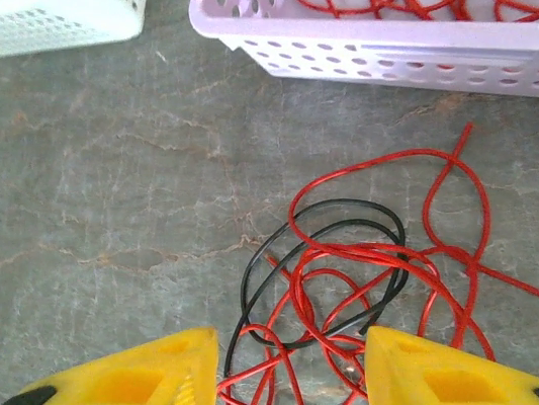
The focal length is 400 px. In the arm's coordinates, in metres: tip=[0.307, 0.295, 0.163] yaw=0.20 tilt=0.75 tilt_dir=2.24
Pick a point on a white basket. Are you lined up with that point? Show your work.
White basket: at (75, 2)
Where the gripper would land if lowered straight down: (387, 308)
Offset right in the image ~ -0.181 m
Offset up in the image ~ 0.192 m
Image right, in the arm's axes = (cos(yaw), sin(yaw)) = (cos(0.20), sin(0.20)) = (0.980, 0.199)
Image up, in the arm's axes = (-sin(yaw), cos(yaw)) = (-0.199, 0.980)
Move = offset right * image right + offset up * image up = -0.181 * (0.980, 0.199) + 0.192 * (-0.199, 0.980) = (-0.216, 0.152) m
Goal = tip + move = (0.307, 0.295) + (-0.216, 0.152) = (0.091, 0.447) m
Length of the move = sqrt((-0.216)**2 + 0.152**2) = 0.264 m
Lined up (within 0.02 m)? 0.264 >= 0.02, so no
